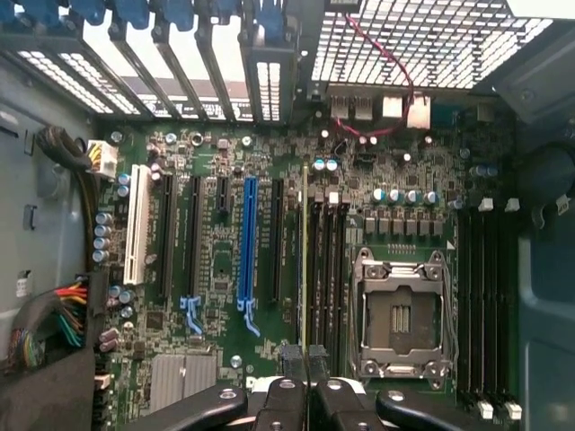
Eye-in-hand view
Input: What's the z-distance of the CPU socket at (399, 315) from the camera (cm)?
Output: 26.3 cm or so.
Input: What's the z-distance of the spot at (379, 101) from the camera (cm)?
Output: It's about 25.7 cm away.
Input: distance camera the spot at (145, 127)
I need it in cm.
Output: Roughly 27.3 cm from the viewpoint.
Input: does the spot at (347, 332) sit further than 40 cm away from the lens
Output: No.
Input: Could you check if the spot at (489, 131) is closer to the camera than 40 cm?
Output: Yes.
